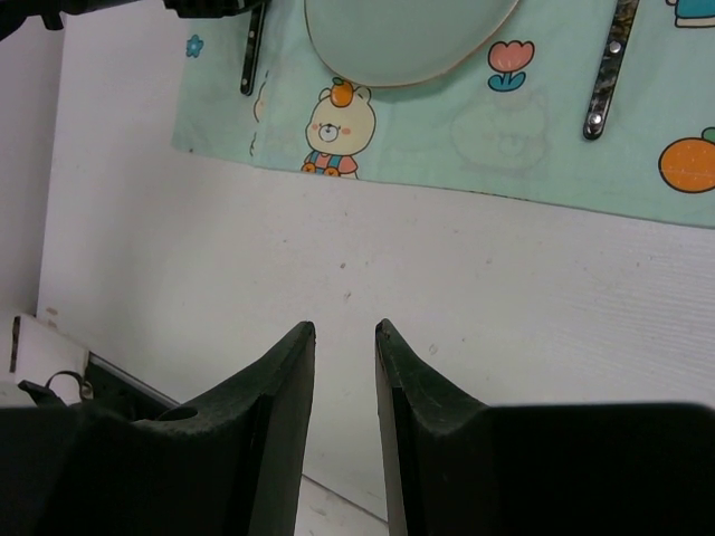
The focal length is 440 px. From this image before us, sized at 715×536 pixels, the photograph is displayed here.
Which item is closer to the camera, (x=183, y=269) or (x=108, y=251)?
(x=183, y=269)

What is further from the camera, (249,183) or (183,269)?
(183,269)

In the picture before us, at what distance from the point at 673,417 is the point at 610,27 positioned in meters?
0.34

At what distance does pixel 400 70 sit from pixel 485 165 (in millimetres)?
109

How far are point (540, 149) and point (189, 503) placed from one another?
31.9cm

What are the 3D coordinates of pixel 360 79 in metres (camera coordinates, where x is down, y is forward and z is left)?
(-0.163, 0.374, -0.001)

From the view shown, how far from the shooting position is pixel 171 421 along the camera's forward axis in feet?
0.22

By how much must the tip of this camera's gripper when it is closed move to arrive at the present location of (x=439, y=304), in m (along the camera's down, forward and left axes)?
(0.007, 0.201, -0.069)

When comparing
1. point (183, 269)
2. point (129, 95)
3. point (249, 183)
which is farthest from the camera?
point (129, 95)

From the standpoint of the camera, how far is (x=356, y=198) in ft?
1.27

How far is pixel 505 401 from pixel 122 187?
51.6 cm

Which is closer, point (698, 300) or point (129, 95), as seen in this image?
point (698, 300)

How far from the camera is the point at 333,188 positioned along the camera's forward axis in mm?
399

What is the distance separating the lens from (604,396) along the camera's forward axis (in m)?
0.29

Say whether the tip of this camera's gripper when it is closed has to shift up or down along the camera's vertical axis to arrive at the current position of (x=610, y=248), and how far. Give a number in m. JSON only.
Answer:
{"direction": "up", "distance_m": 0.034}

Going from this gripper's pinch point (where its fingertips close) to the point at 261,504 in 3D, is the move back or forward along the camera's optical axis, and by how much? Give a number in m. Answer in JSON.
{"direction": "back", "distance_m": 0.076}

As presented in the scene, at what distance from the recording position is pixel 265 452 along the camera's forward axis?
7.6 cm

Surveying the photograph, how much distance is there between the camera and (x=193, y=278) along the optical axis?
494 mm

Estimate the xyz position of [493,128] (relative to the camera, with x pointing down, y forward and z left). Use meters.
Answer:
(-0.105, 0.326, -0.099)

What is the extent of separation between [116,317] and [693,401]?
0.60 meters

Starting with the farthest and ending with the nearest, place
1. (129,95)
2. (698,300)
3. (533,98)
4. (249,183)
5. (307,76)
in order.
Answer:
1. (129,95)
2. (249,183)
3. (307,76)
4. (533,98)
5. (698,300)

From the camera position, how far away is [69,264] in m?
0.63

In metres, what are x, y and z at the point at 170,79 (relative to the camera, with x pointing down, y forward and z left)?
(-0.223, 0.509, 0.220)

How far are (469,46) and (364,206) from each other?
147 millimetres

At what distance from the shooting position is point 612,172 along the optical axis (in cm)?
28.8

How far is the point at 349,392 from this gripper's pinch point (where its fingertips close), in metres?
0.26

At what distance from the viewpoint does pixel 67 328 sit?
63.2 cm
